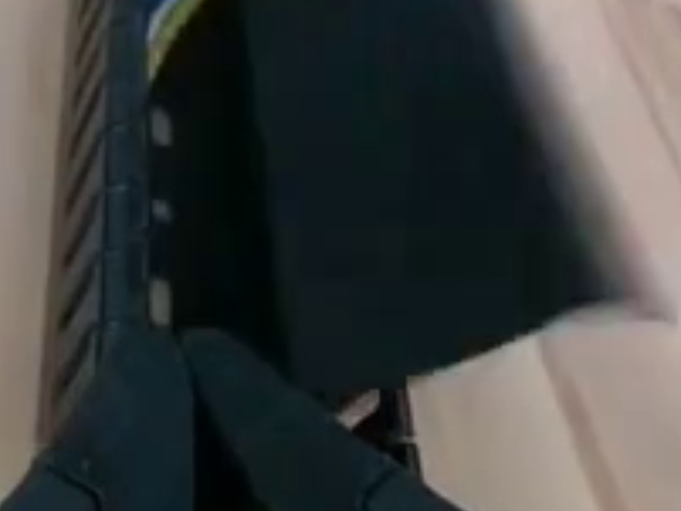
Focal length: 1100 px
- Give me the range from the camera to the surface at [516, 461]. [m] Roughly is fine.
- 0.25 metres.
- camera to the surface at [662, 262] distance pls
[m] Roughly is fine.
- 0.32 metres.
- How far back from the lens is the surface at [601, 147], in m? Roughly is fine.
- 0.34 metres.
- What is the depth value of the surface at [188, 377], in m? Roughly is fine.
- 0.09 metres.
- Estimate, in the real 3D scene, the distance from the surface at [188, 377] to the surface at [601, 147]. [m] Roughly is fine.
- 0.26 metres.
